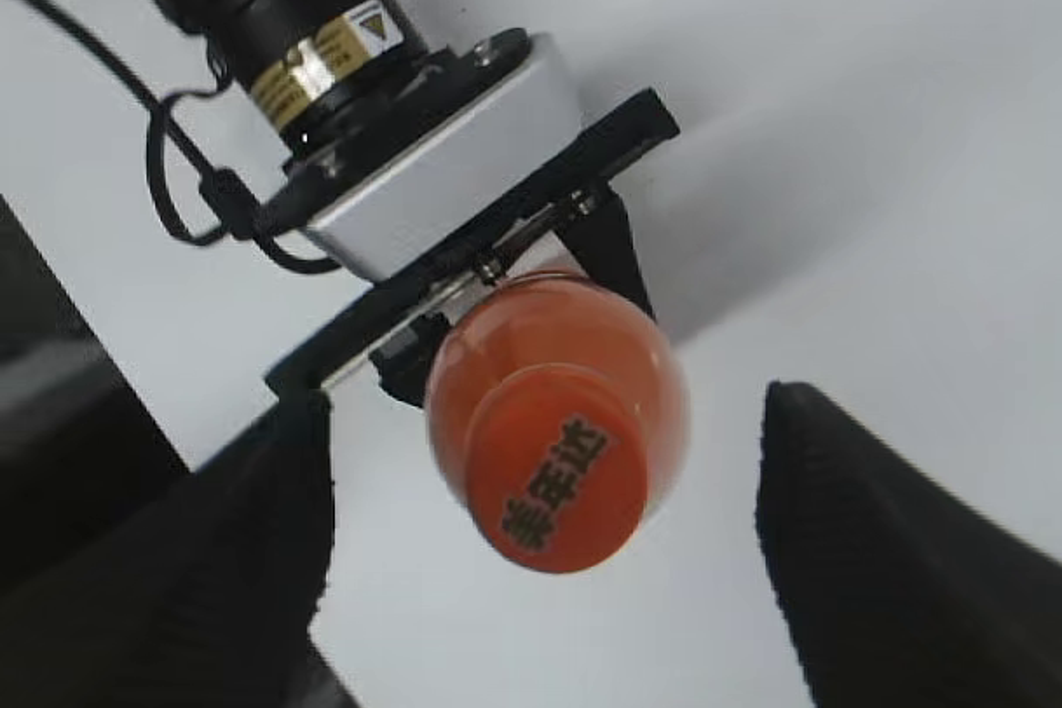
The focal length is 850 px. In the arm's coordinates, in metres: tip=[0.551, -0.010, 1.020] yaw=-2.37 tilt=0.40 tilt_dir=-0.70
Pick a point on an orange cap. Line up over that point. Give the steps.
Orange cap: at (555, 462)
Where the gripper would land: (556, 429)
Gap right in the picture ≈ 0.000 m
Gap up in the picture ≈ -0.006 m
Picture right, in the arm's axes = (cos(yaw), sin(yaw)) = (cos(-2.37), sin(-2.37)) = (-0.717, -0.697)
Picture up, in the arm's axes = (-sin(yaw), cos(yaw)) = (0.697, -0.717)
Move = gap right × picture right + gap up × picture up = 0.000 × (-0.717, -0.697) + (-0.006) × (0.697, -0.717) = (-0.004, 0.004) m
Target = tip + move = (0.551, -0.010) + (-0.004, 0.004) = (0.547, -0.006) m
Length of the move = √((-0.004)² + 0.004²) = 0.006 m
Lined up already (within 0.02 m)? 0.006 < 0.02, so yes
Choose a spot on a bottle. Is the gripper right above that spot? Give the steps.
Bottle: at (555, 388)
Where the gripper would land: (556, 429)
Gap right in the picture ≈ 0.000 m
Gap up in the picture ≈ 0.006 m
Picture right, in the arm's axes = (cos(yaw), sin(yaw)) = (cos(-2.37), sin(-2.37)) = (-0.717, -0.697)
Picture up, in the arm's axes = (-sin(yaw), cos(yaw)) = (0.697, -0.717)
Move = gap right × picture right + gap up × picture up = 0.000 × (-0.717, -0.697) + 0.006 × (0.697, -0.717) = (0.004, -0.004) m
Target = tip + move = (0.551, -0.010) + (0.004, -0.004) = (0.555, -0.014) m
Length of the move = √(0.004² + (-0.004)²) = 0.006 m
Lined up (within 0.02 m)? 0.006 < 0.02, so yes
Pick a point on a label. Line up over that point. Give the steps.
Label: at (354, 39)
Where the gripper would land: (556, 429)
Gap right in the picture ≈ -0.064 m
Gap up in the picture ≈ 0.094 m
Picture right, in the arm's axes = (cos(yaw), sin(yaw)) = (cos(-2.37), sin(-2.37)) = (-0.717, -0.697)
Picture up, in the arm's axes = (-sin(yaw), cos(yaw)) = (0.697, -0.717)
Move = gap right × picture right + gap up × picture up = -0.064 × (-0.717, -0.697) + 0.094 × (0.697, -0.717) = (0.111, -0.023) m
Target = tip + move = (0.551, -0.010) + (0.111, -0.023) = (0.662, -0.033) m
Length of the move = √(0.111² + (-0.023)²) = 0.113 m
Lined up already (within 0.02 m)? 0.113 ≥ 0.02, so no
